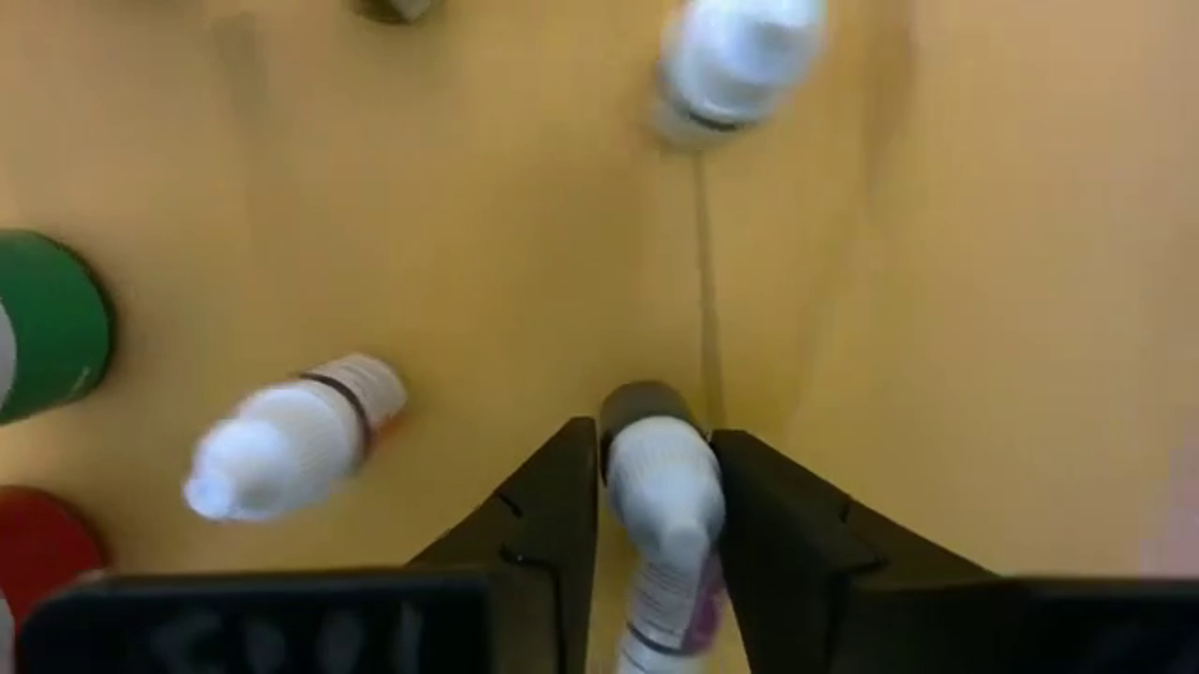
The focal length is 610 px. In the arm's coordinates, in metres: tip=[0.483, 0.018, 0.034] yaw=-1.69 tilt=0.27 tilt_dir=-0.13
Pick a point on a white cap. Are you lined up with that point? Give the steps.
White cap: pixel (746, 40)
Spot straight below the gripper: (661, 448)
Error right in the picture ≈ 0.011 m
Error up in the picture ≈ 0.065 m
Picture right, in the arm's axes = (cos(yaw), sin(yaw)) = (cos(-1.69), sin(-1.69)) = (-0.119, -0.993)
Picture up, in the arm's axes = (-sin(yaw), cos(yaw)) = (0.993, -0.119)
Move = error right × picture right + error up × picture up = 0.011 × (-0.119, -0.993) + 0.065 × (0.993, -0.119) = (0.063, -0.019) m
New position = tip + move = (0.483, 0.018) + (0.063, -0.019) = (0.546, -0.001) m
Distance to move = √(0.063² + (-0.019)²) = 0.066 m
Lined up (within 0.02 m)? 0.066 ≥ 0.02, so no
